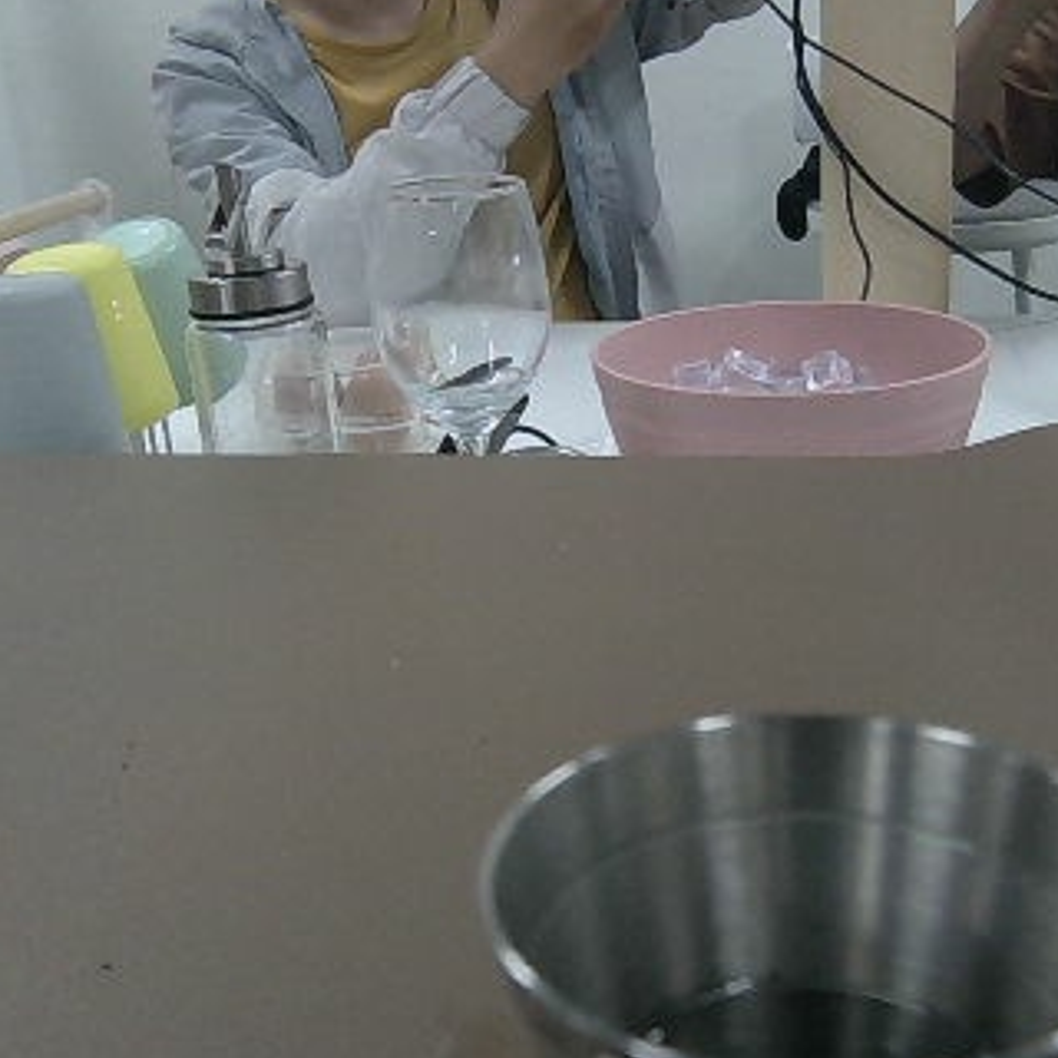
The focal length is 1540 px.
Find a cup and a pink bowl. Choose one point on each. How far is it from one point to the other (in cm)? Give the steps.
Cup: at (831, 963), depth ≈ 13.1 cm
Pink bowl: at (887, 421), depth ≈ 67.7 cm
Offset in the image plane ≈ 12.9 cm
Depth offset = 67.7 − 13.1 = 54.6 cm
Total distance = √(offset in the image plane² + depth offset²) = √(12.9² + 54.6²) = 56.1 cm
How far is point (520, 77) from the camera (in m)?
1.13
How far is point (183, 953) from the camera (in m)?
0.29
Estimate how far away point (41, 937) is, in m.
0.30
